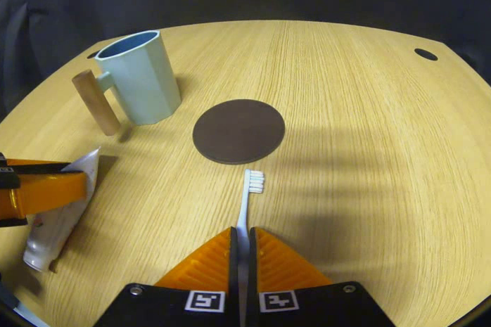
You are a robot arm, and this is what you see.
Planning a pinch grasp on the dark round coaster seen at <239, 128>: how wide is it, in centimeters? 8.6 cm
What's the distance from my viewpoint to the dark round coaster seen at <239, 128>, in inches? 8.3 in
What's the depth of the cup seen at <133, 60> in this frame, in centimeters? 16.8 cm
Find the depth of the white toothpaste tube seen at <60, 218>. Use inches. 5.1 in
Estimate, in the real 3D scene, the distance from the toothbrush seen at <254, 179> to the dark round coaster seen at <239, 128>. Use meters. 0.064 m
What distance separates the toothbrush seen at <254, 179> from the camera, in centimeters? 16.7 cm
